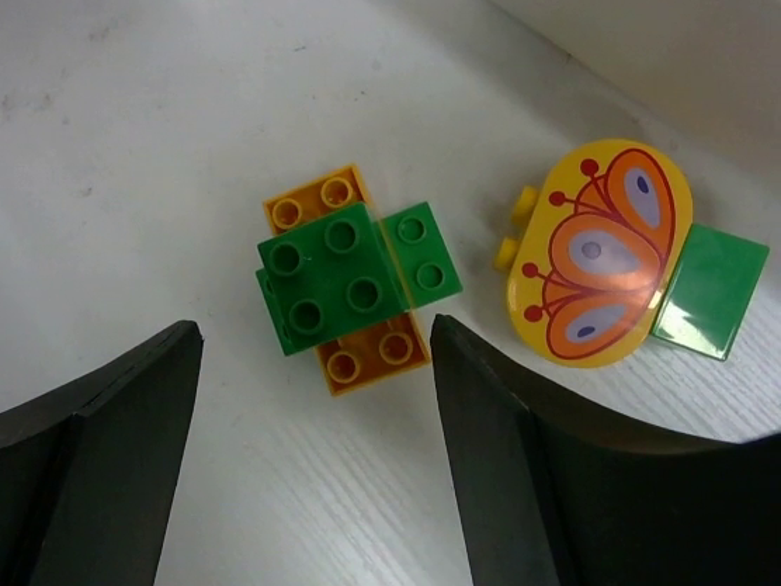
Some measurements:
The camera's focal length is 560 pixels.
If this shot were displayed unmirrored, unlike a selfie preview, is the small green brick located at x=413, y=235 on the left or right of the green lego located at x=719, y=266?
Left
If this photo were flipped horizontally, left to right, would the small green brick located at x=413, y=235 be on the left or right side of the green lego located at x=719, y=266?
Right
